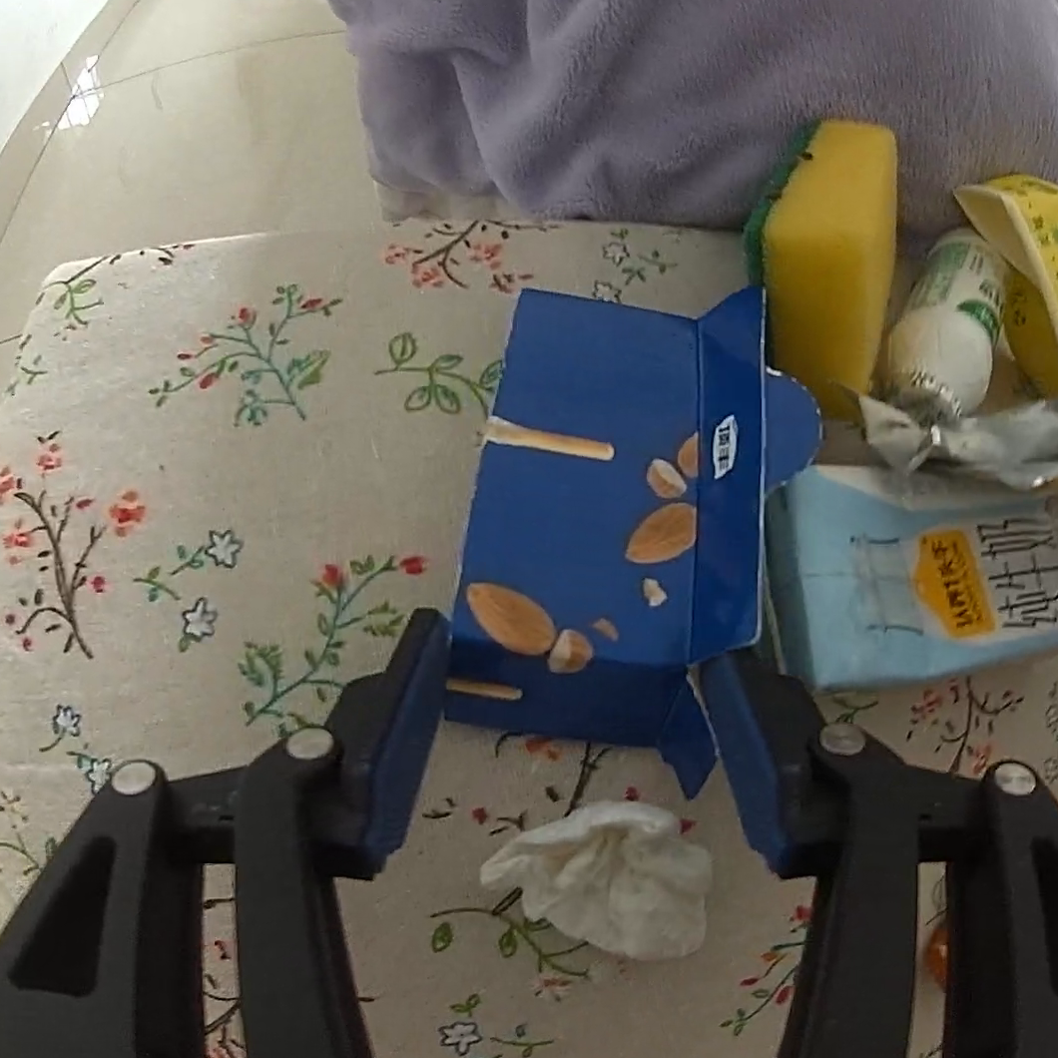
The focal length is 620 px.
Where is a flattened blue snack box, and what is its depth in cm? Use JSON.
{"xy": [619, 483], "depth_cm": 12.4}
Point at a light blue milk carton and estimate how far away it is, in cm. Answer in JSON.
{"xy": [928, 583], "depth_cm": 11.9}
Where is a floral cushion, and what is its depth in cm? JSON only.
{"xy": [200, 443], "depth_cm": 13.2}
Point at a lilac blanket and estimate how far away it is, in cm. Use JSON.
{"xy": [649, 24], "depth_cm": 15.1}
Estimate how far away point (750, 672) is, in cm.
9.7
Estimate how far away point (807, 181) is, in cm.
13.3
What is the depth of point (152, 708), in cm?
10.4
